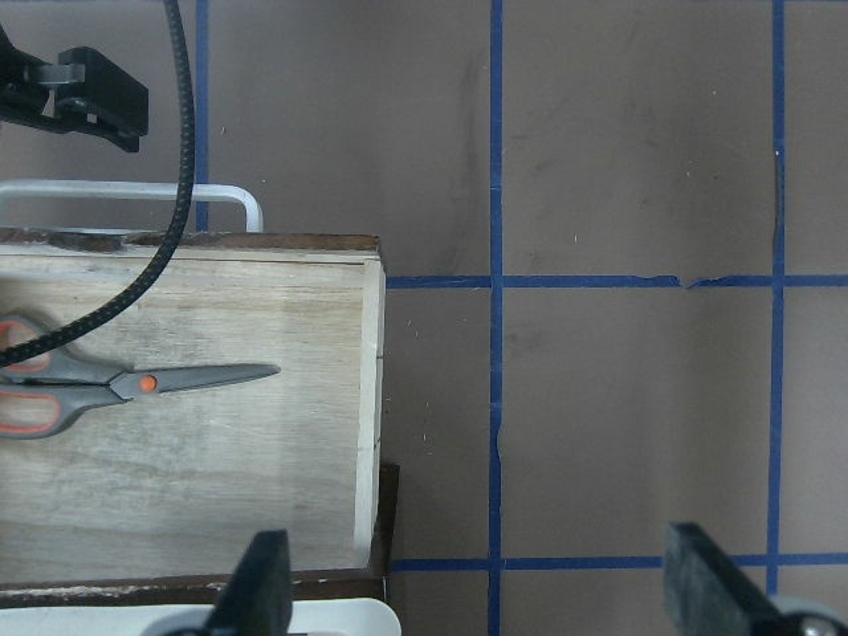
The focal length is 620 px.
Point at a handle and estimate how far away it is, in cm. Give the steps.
Position in the image: (33, 411)
Edge pixels: (62, 386), (62, 429)
Size in pixels = 429 - 386 = 43 px
Physical size ≈ 2.8 cm
Distance from the camera = focal length * physical size / size in pixels = 620 * 2.8 / 43 = 40.4 cm
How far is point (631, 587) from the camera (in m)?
0.523
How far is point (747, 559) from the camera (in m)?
0.525
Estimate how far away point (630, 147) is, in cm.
51.2
